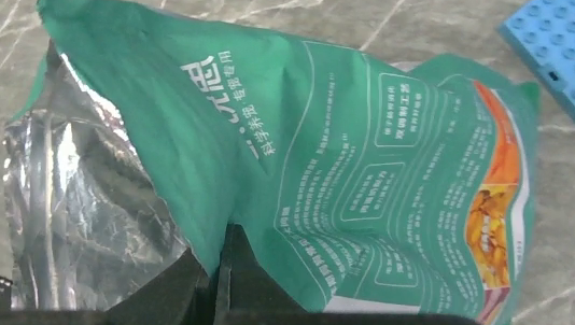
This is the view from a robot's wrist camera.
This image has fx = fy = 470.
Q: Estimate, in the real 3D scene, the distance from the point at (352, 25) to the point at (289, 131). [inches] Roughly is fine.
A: 12
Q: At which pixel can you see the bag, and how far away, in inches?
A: (336, 154), 7 in
